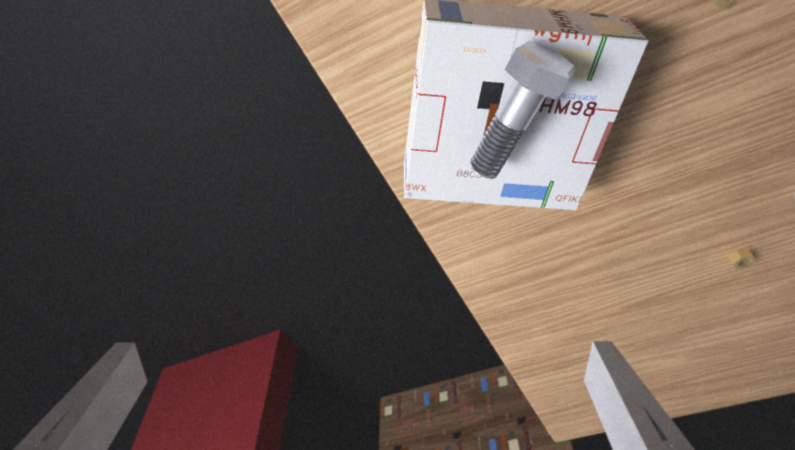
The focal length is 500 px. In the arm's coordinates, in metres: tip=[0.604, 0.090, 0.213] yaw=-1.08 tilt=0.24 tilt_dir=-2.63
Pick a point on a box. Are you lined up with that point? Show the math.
Box: pixel (480, 84)
Spot straight below the gripper: (384, 11)
Offset right in the picture: about 0.056 m
Offset up in the picture: about -0.029 m
Picture right, in the arm's axes = (cos(yaw), sin(yaw)) = (cos(-1.08), sin(-1.08)) = (0.471, -0.882)
Picture up, in the arm's axes = (-sin(yaw), cos(yaw)) = (0.882, 0.471)
Move = offset right * picture right + offset up * picture up = 0.056 * (0.471, -0.882) + (-0.029) * (0.882, 0.471) = (0.001, -0.063) m
Goal = tip + move = (0.604, 0.090) + (0.001, -0.063) = (0.605, 0.027) m
Length of the move = sqrt(0.001^2 + (-0.063)^2) = 0.063 m
Lined up (within 0.02 m)? 0.063 >= 0.02, so no
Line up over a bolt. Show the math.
Bolt: pixel (520, 103)
Spot straight below the gripper: (384, 11)
Offset right in the picture: about 0.074 m
Offset up in the picture: about -0.027 m
Picture right, in the arm's axes = (cos(yaw), sin(yaw)) = (cos(-1.08), sin(-1.08)) = (0.471, -0.882)
Picture up, in the arm's axes = (-sin(yaw), cos(yaw)) = (0.882, 0.471)
Move = offset right * picture right + offset up * picture up = 0.074 * (0.471, -0.882) + (-0.027) * (0.882, 0.471) = (0.011, -0.078) m
Goal = tip + move = (0.604, 0.090) + (0.011, -0.078) = (0.615, 0.012) m
Length of the move = sqrt(0.011^2 + (-0.078)^2) = 0.079 m
Lined up before moving (within 0.02 m)? 0.079 >= 0.02, so no
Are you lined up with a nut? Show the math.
Nut: pixel (742, 259)
Spot straight below the gripper: (384, 11)
Offset right in the picture: about 0.297 m
Offset up in the picture: about -0.205 m
Picture right, in the arm's axes = (cos(yaw), sin(yaw)) = (cos(-1.08), sin(-1.08)) = (0.471, -0.882)
Picture up, in the arm's axes = (-sin(yaw), cos(yaw)) = (0.882, 0.471)
Move = offset right * picture right + offset up * picture up = 0.297 * (0.471, -0.882) + (-0.205) * (0.882, 0.471) = (-0.041, -0.359) m
Goal = tip + move = (0.604, 0.090) + (-0.041, -0.359) = (0.563, -0.269) m
Length of the move = sqrt((-0.041)^2 + (-0.359)^2) = 0.361 m
Lined up (within 0.02 m)? 0.361 >= 0.02, so no
